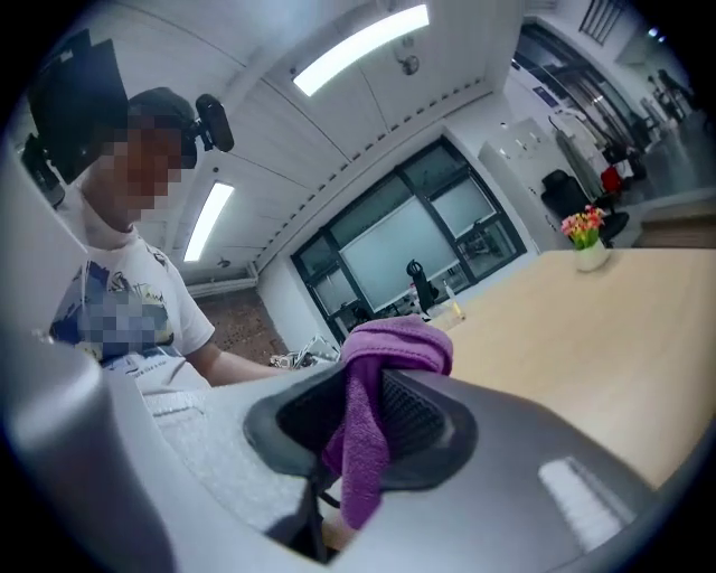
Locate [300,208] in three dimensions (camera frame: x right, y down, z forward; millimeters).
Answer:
(-1031, -1248, 2583)

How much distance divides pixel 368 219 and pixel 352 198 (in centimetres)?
45.1

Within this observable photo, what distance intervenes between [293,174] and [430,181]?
196.0 centimetres

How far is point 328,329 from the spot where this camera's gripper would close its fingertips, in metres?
3.112

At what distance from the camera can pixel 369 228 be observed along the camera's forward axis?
2685 mm

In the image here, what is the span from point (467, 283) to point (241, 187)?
3.222m

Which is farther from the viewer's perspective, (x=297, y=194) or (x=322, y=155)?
(x=297, y=194)

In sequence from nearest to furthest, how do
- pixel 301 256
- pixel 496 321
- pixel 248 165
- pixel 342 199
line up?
pixel 496 321 → pixel 248 165 → pixel 342 199 → pixel 301 256

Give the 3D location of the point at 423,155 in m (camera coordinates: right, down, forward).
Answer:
(0.949, -2.031, 2.215)

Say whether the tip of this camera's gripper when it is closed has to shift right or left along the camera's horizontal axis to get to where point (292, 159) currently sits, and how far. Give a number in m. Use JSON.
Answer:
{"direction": "left", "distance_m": 0.805}

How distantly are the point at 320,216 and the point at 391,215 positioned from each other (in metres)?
1.160

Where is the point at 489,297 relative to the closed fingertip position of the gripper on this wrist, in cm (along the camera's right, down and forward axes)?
(63.1, 1.0, 62.1)

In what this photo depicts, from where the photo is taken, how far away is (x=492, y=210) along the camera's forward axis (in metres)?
1.983

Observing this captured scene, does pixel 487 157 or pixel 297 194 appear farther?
pixel 297 194

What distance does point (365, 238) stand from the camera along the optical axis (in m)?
2.736

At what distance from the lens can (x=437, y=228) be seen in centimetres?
231.8

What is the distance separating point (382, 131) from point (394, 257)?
1.844 m

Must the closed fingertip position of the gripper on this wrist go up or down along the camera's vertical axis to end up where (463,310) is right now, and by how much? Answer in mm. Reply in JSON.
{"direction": "down", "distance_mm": 81}

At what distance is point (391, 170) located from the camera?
2409 mm

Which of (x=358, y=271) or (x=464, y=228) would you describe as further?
(x=358, y=271)

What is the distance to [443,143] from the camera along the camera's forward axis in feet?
6.784

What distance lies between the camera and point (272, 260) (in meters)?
3.126

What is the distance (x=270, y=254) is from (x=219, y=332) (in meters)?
1.681

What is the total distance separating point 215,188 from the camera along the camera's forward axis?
1.063 metres

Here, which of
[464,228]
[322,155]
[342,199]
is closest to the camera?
[322,155]

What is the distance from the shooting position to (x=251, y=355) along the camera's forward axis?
2.597 metres

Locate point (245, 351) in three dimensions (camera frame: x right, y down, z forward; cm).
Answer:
(-206.7, 119.4, 254.2)
